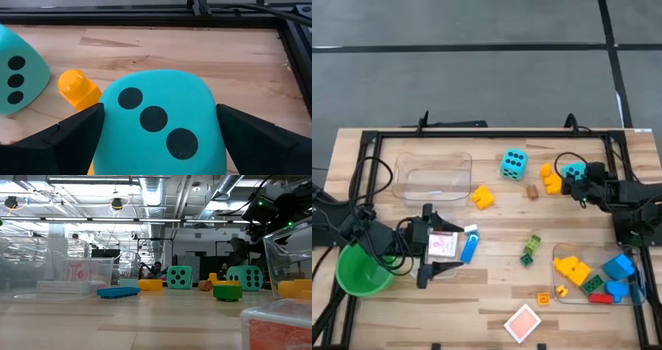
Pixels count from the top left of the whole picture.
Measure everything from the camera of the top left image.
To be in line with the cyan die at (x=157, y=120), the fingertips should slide 0.3 cm to the left.
